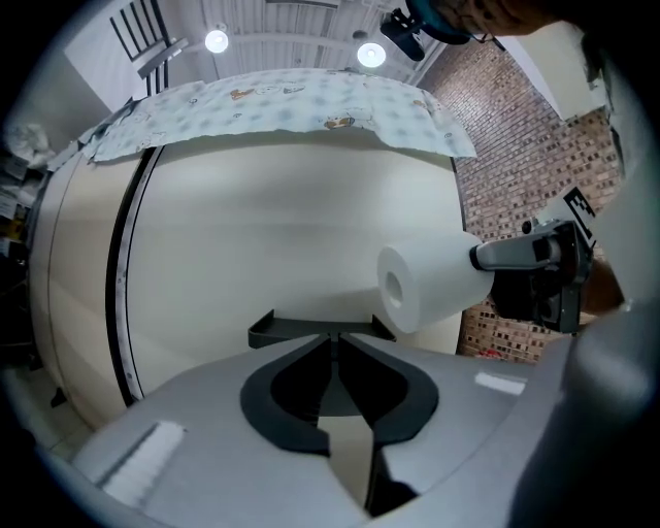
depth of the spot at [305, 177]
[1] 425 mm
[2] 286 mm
2
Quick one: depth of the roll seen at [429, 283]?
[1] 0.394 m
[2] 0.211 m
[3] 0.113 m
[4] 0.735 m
3
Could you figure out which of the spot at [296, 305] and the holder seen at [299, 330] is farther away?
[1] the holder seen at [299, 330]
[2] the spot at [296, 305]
2
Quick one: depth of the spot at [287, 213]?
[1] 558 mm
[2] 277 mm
2
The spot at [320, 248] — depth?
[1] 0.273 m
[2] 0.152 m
1
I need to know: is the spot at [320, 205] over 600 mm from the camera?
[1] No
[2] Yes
1
